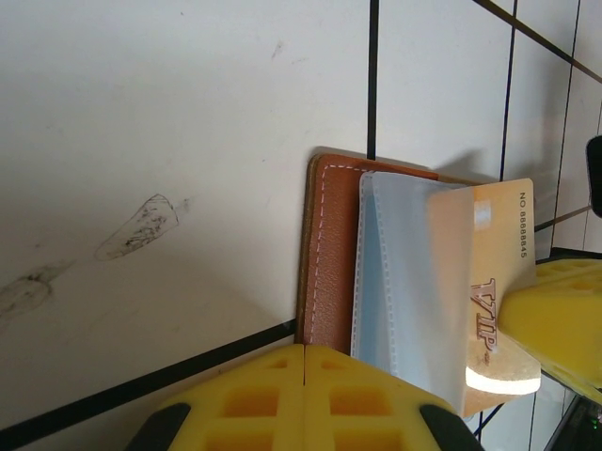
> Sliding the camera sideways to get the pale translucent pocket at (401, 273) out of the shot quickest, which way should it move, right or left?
left
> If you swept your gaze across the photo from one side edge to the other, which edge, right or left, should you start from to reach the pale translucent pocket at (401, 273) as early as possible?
right
